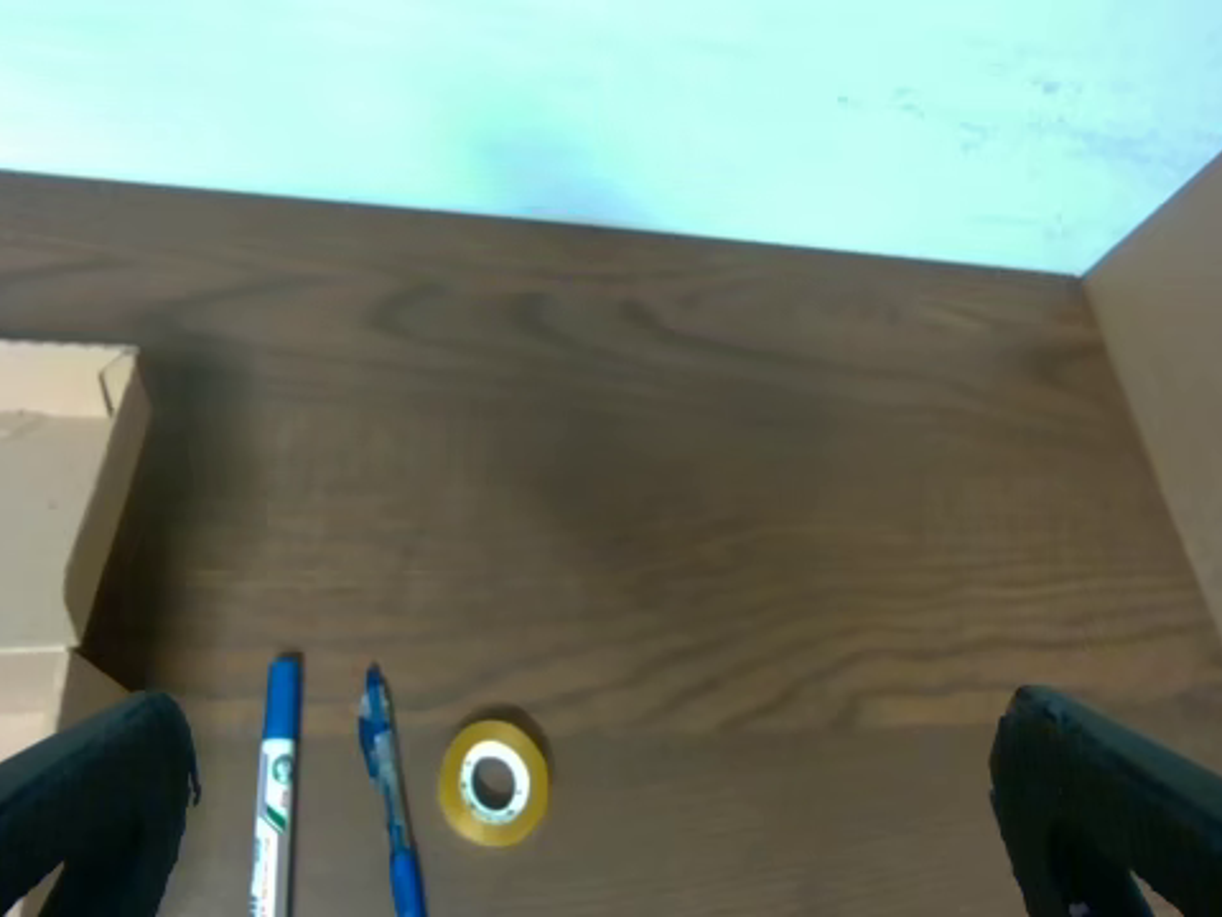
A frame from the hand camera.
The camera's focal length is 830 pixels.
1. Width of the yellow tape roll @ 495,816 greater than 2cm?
Yep.
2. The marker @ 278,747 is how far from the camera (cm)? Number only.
39.4
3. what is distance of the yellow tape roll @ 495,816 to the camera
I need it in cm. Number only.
39.6
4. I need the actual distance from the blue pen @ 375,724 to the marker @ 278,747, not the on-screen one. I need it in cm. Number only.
4.7
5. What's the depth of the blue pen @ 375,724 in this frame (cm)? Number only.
41.5
